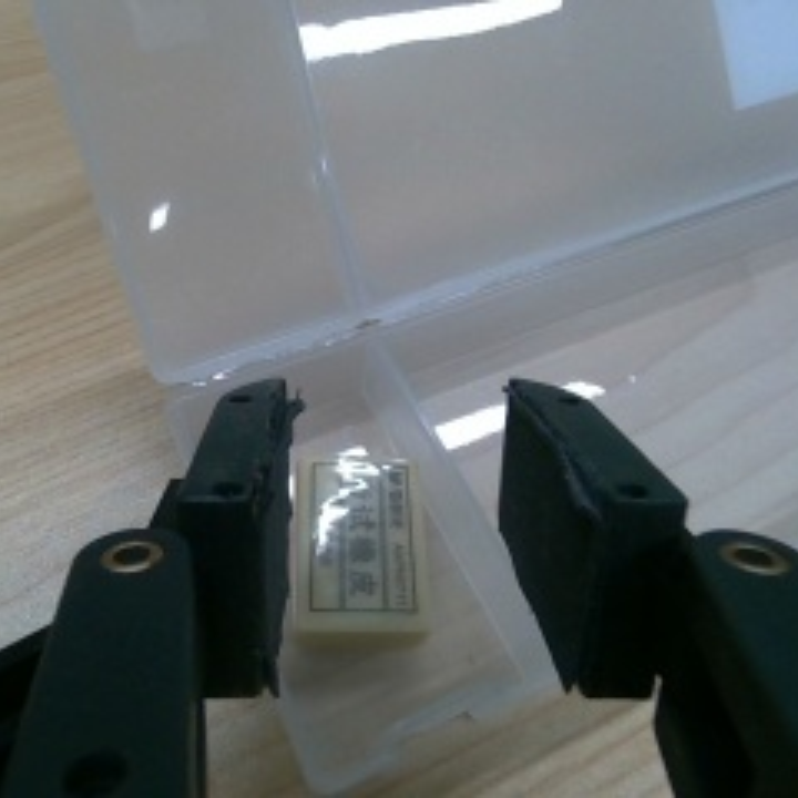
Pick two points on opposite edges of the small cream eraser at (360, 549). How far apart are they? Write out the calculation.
Real span: about 3.4 cm
Edges: (360, 460), (360, 640)
Span in the image = 640 - 460 = 180 px
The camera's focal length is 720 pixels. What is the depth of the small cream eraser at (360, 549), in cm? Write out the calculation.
Depth = focal length * real span / span in the image = 720 * 3.4 / 180 = 13.6 cm
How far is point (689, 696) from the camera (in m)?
0.069
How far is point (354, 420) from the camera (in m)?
0.152
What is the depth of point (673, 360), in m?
0.166
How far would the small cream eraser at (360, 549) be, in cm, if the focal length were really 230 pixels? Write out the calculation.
Depth = focal length * real span / span in the image = 230 * 3.4 / 180 = 4.3 cm
